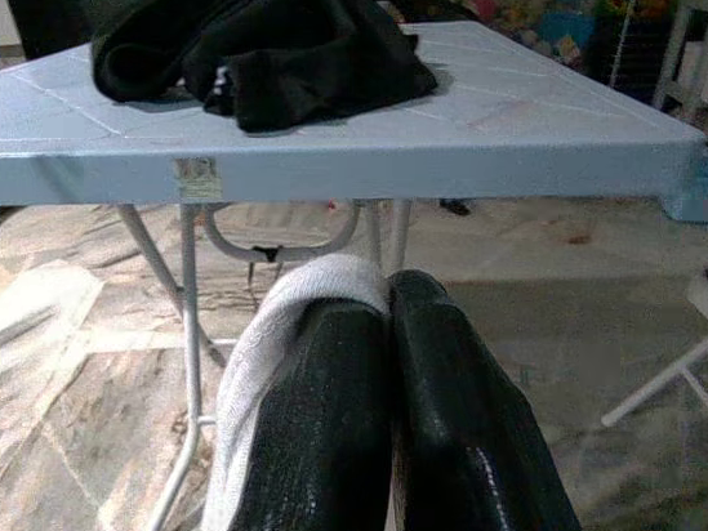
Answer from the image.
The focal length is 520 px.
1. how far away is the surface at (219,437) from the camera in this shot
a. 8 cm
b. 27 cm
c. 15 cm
a
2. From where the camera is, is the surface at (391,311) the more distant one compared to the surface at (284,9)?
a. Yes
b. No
b
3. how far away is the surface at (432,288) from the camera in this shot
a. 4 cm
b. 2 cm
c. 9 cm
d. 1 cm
c
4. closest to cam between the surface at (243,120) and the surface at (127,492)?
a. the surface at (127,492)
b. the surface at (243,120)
b
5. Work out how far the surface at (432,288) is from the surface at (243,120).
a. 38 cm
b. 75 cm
a
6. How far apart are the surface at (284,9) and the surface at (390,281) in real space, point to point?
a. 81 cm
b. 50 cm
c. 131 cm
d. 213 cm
b
